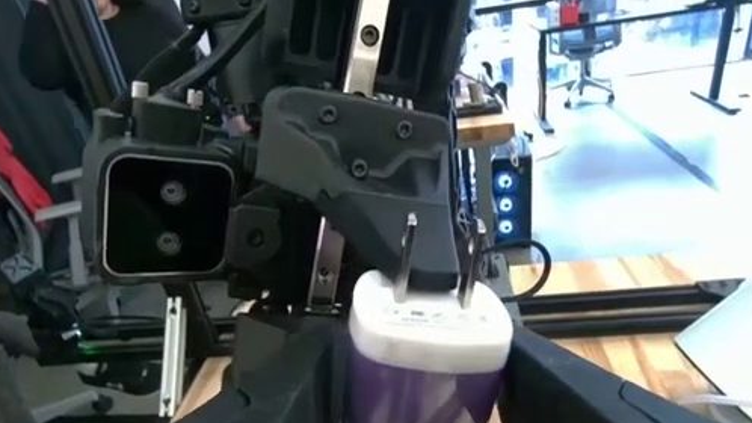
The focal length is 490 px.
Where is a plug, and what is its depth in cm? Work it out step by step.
Pixel: (425, 372)
Endpoints: (350, 344), (505, 361)
Span in pixels = √((505 − 350)² + (361 − 344)²) = 156 px
Real span ≈ 2.9 cm
Distance = focal length × real span ÷ span in pixels = 490 × 2.9 ÷ 156 = 9.1 cm
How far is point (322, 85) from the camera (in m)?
0.155
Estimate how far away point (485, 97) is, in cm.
166.6
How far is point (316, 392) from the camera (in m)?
0.086
